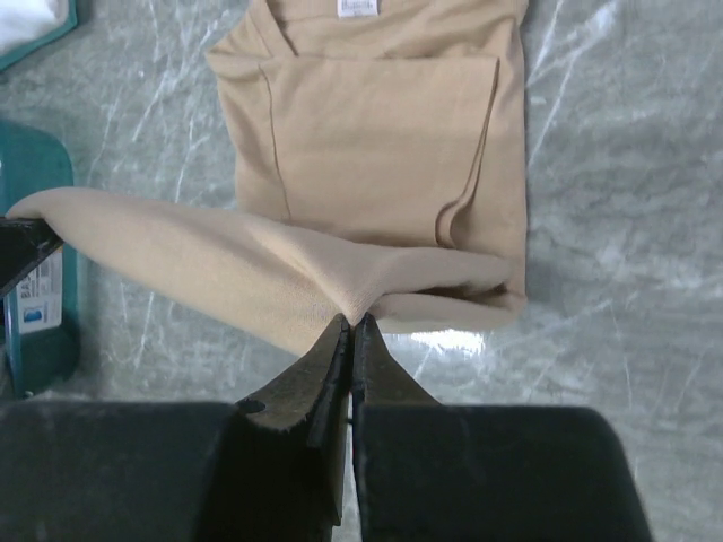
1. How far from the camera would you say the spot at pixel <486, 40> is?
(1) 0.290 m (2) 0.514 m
(1) 0.290 m
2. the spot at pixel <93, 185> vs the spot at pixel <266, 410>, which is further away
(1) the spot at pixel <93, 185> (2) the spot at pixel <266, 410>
(1) the spot at pixel <93, 185>
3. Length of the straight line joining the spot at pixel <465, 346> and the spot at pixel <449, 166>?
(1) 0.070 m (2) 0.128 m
(2) 0.128 m
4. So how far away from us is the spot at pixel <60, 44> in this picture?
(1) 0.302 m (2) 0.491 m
(2) 0.491 m
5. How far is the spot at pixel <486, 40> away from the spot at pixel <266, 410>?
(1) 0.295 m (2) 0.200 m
(1) 0.295 m
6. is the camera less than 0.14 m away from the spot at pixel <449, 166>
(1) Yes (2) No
(2) No
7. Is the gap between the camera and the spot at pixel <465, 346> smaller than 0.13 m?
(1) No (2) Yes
(1) No
